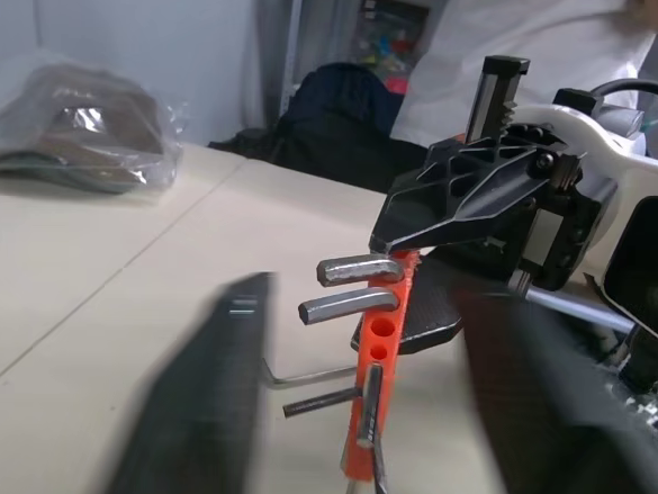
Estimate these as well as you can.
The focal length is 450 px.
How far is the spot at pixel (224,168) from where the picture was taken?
~24.8 in.

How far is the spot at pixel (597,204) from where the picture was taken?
~5.5 in.

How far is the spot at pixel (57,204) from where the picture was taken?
~17.4 in.

